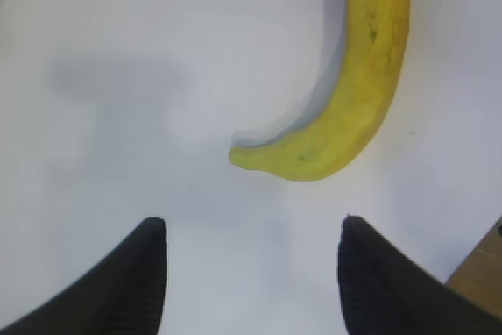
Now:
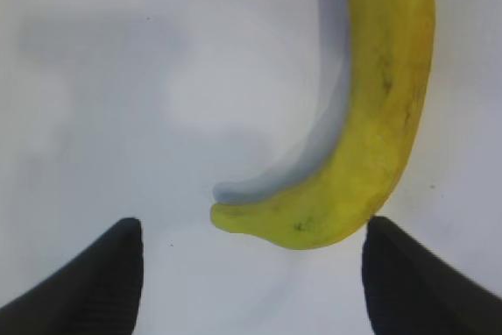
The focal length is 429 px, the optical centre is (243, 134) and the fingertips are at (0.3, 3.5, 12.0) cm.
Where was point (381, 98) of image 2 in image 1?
[368, 45]
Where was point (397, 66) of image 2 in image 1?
[380, 18]
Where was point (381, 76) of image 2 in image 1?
[368, 27]
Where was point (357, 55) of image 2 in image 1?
[350, 13]
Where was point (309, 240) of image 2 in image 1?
[311, 168]
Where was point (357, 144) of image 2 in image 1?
[349, 86]
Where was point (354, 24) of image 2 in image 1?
out of view
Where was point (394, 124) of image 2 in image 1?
[378, 68]
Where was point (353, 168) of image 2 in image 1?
[346, 106]
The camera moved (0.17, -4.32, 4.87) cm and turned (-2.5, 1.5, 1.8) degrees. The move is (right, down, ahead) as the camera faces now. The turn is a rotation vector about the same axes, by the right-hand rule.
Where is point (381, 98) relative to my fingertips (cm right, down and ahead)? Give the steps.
In image 1: (368, 45)
Lens distortion: small
With the camera's turn undone = (368, 45) rotated by (2.5, -1.5, -1.8) degrees = (354, 22)
Disparity in y = 22 - 98 = -76 px
Pixels from centre = 22 - 134 = -112 px
Depth = (focal length · move down - pixels from centre · move ahead) / disparity = (429 · (-4.32) - (-112) · 4.87) / (-76) = (-1853.28 - (-545.44)) / (-76) = -1307.84 / (-76) = 17.2 cm
Right of the camera = (x - centre x) · depth / focal length = (381 - 243) · 17.2 / 429 = 5.5 cm
Down from the camera = (y - centre y) · depth / focal length = (98 - 134) · 17.2 / 429 = -1.4 cm
From the fingertips = (right, down, depth) - fingertips = (5.5, -1.4, 17.2) - (0.3, 3.5, 12.0) = (5.2, -4.9, 5.2) cm
Between the fingers? no
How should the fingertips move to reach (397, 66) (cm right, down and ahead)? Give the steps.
In image 1: (380, 18)
Lens distortion: small
With the camera's turn undone = (380, 18) rotated by (2.5, -1.5, -1.8) degrees = (365, -5)
Disparity in y = -5 - 66 = -71 px
Pixels from centre = -5 - 134 = -139 px
Depth = (focal length · move down - pixels from centre · move ahead) / disparity = (429 · (-4.32) - (-139) · 4.87) / (-71) = (-1853.28 - (-676.93)) / (-71) = -1176.35 / (-71) = 16.6 cm
Right of the camera = (x - centre x) · depth / focal length = (397 - 243) · 16.6 / 429 = 6.0 cm
Down from the camera = (y - centre y) · depth / focal length = (66 - 134) · 16.6 / 429 = -2.6 cm
From the fingertips = (right, down, depth) - fingertips = (6.0, -2.6, 16.6) - (0.3, 3.5, 12.0) = (5.7, -6.1, 4.6) cm
Between the fingers? no
